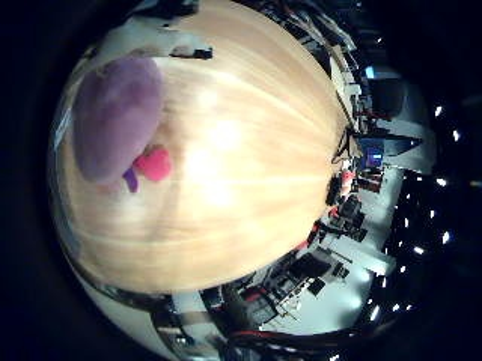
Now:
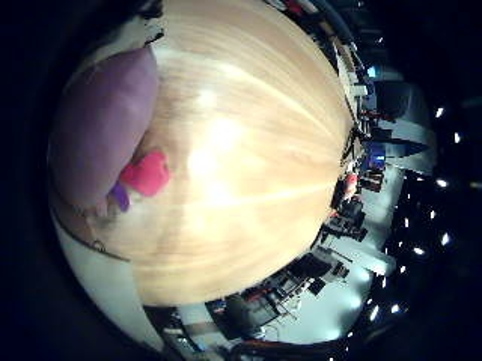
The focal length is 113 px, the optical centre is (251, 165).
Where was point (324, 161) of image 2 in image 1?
[315, 156]
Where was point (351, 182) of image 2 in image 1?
[346, 179]
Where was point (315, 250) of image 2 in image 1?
[314, 250]
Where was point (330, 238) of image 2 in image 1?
[329, 238]
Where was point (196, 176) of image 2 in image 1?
[194, 164]
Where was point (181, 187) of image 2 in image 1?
[181, 173]
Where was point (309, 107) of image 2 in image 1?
[296, 106]
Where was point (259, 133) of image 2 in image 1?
[248, 129]
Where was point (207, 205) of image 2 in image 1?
[202, 190]
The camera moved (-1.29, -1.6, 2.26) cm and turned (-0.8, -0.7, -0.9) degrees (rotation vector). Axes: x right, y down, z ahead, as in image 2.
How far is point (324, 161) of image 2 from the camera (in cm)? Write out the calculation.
In image 1: (315, 156)
Lens distortion: too large to triangulate
Depth by eye ≈ 28.1 cm
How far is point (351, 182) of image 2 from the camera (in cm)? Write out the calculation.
In image 1: (346, 179)
Lens distortion: too large to triangulate
Depth by eye ≈ 59.6 cm
